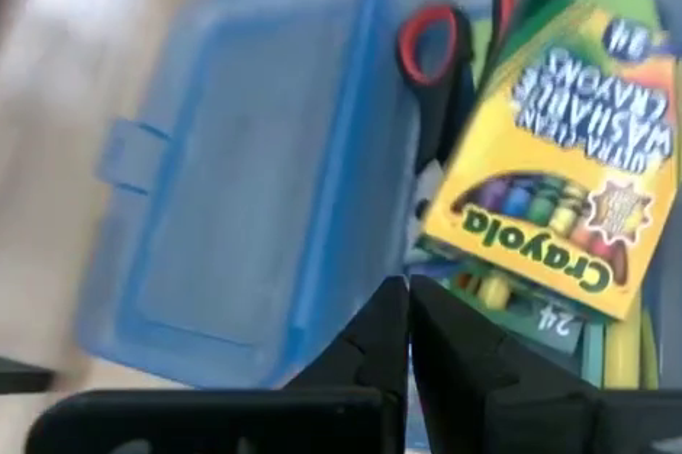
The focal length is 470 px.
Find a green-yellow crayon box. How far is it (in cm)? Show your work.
Position in the image: (552, 203)
Edges: (522, 276), (629, 20)
Span in pixels = √((629 − 522)² + (276 − 20)²) = 277 px
Actual span ≈ 9.1 cm
Depth = focal length × actual span ÷ span in pixels = 470 × 9.1 ÷ 277 = 15.4 cm
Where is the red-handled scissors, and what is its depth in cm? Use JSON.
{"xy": [441, 95], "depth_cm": 21.1}
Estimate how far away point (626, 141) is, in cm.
14.6
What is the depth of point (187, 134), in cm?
28.5
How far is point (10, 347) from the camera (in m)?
0.279
